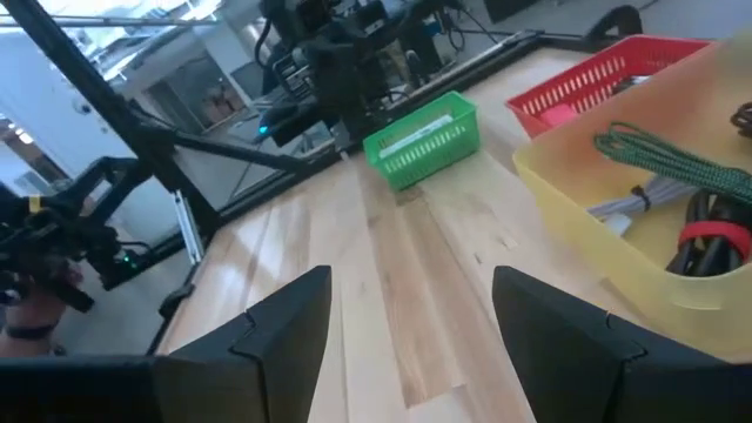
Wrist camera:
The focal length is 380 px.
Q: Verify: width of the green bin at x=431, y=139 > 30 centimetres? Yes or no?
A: No
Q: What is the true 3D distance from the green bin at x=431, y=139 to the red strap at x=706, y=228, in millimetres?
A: My estimate is 303 millimetres.
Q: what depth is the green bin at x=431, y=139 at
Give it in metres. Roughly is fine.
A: That's 0.48 metres.
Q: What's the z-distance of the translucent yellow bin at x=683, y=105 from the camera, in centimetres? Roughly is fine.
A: The translucent yellow bin at x=683, y=105 sits about 31 centimetres away.
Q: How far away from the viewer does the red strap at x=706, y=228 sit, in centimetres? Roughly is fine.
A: It's roughly 22 centimetres from the lens.
